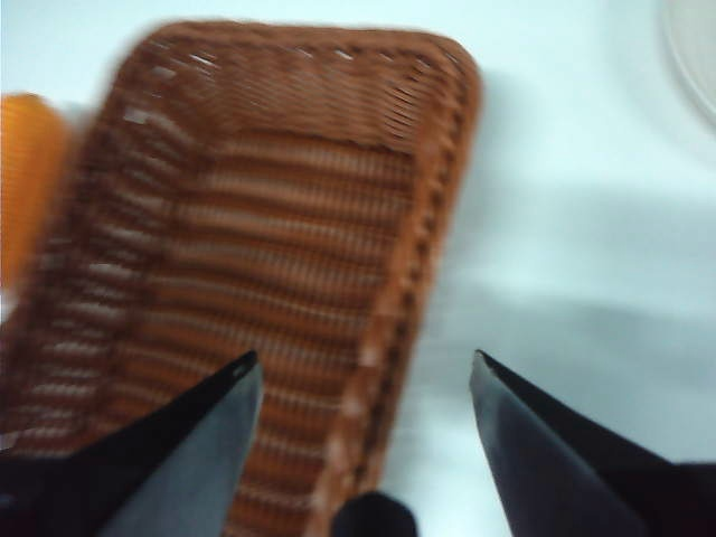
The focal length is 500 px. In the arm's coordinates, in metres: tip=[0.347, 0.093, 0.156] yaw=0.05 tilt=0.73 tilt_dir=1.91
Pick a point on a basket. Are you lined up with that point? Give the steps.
Basket: pixel (270, 257)
Where the gripper would land, going straight down: (432, 411)
Gap right in the picture: about -0.086 m
Gap up in the picture: about 0.081 m
Picture right, in the arm's axes = (cos(yaw), sin(yaw)) = (cos(0.05), sin(0.05)) = (0.999, 0.050)
Picture up, in the arm's axes = (-sin(yaw), cos(yaw)) = (-0.050, 0.999)
Move = gap right * picture right + gap up * picture up = -0.086 * (0.999, 0.050) + 0.081 * (-0.050, 0.999) = (-0.090, 0.077) m
Target = tip + move = (0.347, 0.093) + (-0.090, 0.077) = (0.257, 0.170) m
Distance to move = sqrt((-0.090)^2 + 0.077^2) = 0.118 m
Lined up (within 0.02 m)? 0.118 >= 0.02, so no
